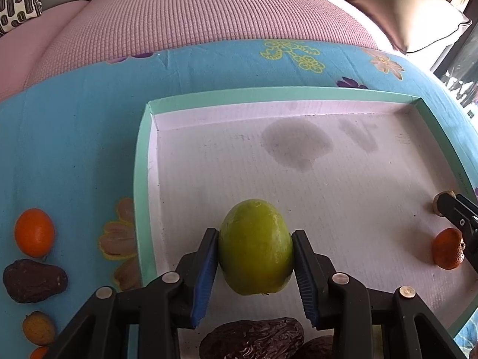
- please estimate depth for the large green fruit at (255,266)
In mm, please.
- 97 millimetres
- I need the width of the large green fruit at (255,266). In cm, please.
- 3.6 centimetres
